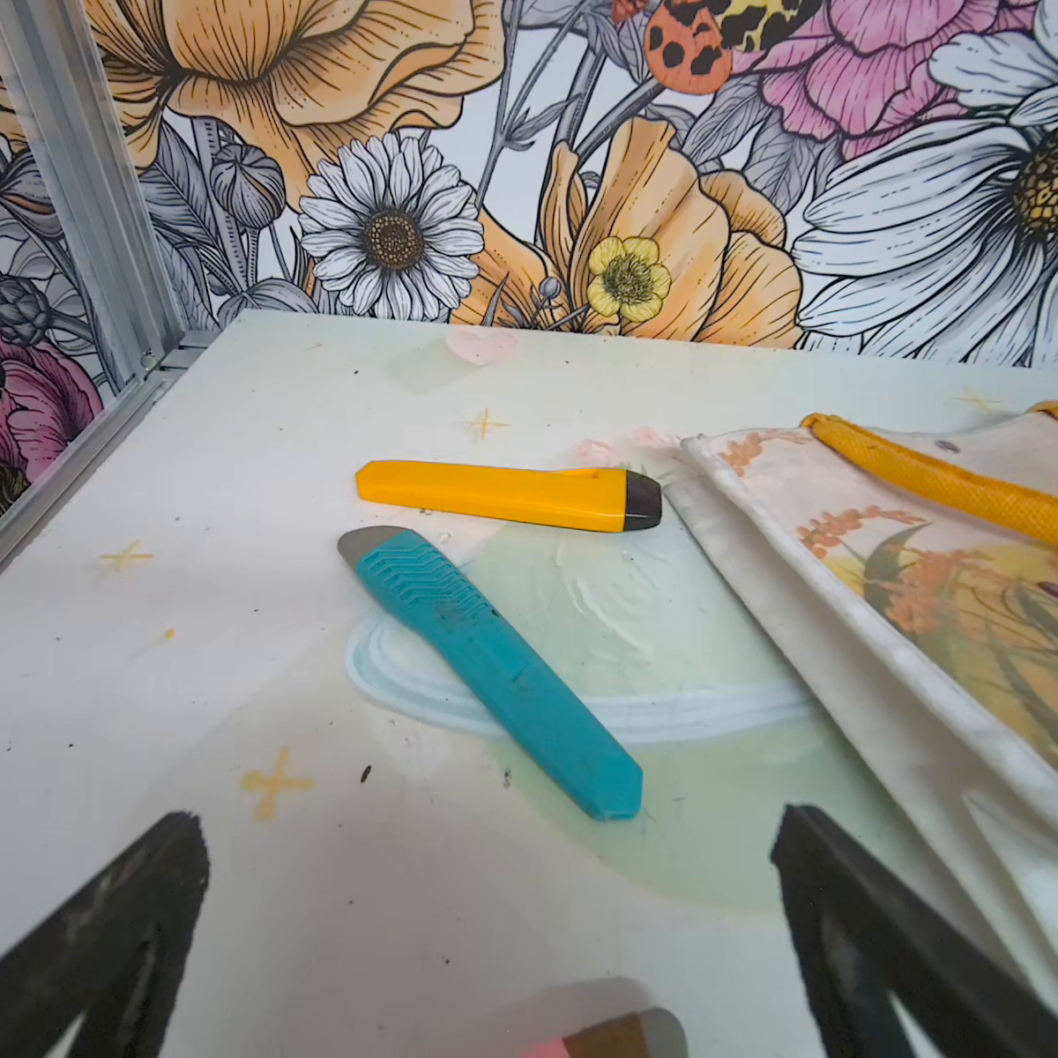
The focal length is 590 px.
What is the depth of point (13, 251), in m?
0.34
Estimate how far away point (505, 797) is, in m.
0.19
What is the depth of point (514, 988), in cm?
15.3
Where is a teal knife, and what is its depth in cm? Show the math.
Position in the image: (406, 575)
Opposite edges: (362, 529), (638, 810)
Span in the image = √((638 − 362)² + (810 − 529)²) = 394 px
Actual span ≈ 14.9 cm
Depth = focal length × actual span / span in the image = 590 × 14.9 / 394 = 22.3 cm
